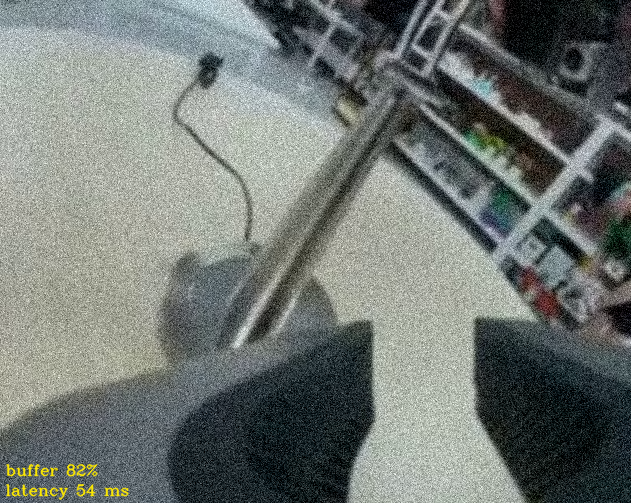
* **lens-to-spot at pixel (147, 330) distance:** 28.0 centimetres
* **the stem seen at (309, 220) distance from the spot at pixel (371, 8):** 437.3 centimetres
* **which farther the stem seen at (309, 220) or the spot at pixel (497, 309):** the spot at pixel (497, 309)
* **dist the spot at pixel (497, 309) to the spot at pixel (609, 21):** 49.3 centimetres
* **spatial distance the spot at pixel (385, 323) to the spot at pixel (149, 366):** 25.0 centimetres
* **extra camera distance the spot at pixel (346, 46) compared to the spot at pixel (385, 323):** 355.4 centimetres
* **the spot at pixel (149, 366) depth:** 26.2 centimetres
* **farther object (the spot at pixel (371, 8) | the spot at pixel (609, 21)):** the spot at pixel (371, 8)
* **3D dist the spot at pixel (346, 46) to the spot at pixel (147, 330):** 457.9 centimetres
